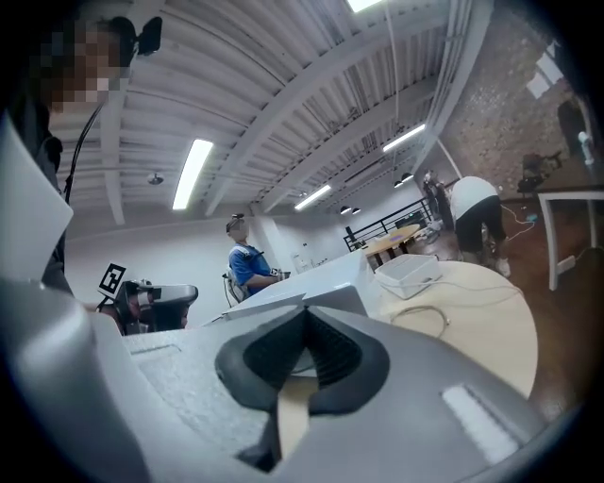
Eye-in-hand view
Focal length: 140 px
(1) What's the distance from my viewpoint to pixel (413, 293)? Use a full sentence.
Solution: The scene depth at pixel (413, 293) is 35.7 centimeters.
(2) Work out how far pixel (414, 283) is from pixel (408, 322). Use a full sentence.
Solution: In the real scene, pixel (414, 283) and pixel (408, 322) are separated by 14.9 centimeters, point to point.
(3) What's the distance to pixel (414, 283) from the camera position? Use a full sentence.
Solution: The distance from the camera to pixel (414, 283) comes out to 36.6 centimeters.
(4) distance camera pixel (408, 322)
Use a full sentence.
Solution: In this image, the depth of pixel (408, 322) is roughly 26.7 centimeters.
